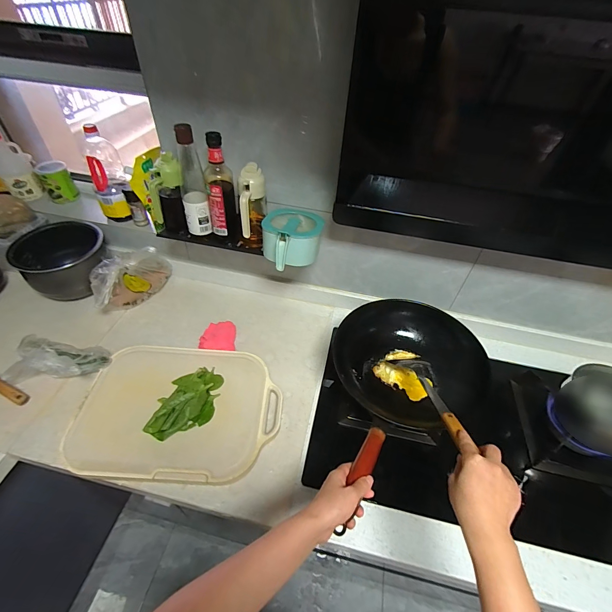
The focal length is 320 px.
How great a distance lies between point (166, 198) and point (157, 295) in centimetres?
31.9

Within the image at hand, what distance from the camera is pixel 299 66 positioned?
1.970 feet

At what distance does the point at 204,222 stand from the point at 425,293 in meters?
0.601

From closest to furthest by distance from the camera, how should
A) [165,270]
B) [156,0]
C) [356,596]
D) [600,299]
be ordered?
1. [156,0]
2. [600,299]
3. [165,270]
4. [356,596]

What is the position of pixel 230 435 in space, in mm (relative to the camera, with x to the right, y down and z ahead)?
(-159, 274, 682)

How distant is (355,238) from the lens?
2.692 feet

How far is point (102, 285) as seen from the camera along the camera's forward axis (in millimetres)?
839

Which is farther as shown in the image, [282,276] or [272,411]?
[282,276]

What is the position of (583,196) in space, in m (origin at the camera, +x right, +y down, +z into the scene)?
(1.422, -0.561, 1.646)

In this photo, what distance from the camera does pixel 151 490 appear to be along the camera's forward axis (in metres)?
0.625

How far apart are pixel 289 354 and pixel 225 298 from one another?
0.283 m

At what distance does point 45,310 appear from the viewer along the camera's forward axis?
887 mm

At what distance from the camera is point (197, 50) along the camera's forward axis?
0.620 m

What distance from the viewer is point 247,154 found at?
73.4cm

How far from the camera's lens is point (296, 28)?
0.562m

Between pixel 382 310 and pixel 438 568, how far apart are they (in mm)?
497

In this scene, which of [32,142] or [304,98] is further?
[32,142]

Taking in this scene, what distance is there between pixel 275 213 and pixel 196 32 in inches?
14.04

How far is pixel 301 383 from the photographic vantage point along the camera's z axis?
802mm

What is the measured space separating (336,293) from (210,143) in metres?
0.501

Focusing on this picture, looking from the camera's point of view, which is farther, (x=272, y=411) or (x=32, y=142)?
(x=32, y=142)

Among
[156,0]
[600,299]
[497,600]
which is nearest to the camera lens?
[497,600]

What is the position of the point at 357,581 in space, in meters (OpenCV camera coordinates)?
(0.177, 0.949, 1.106)
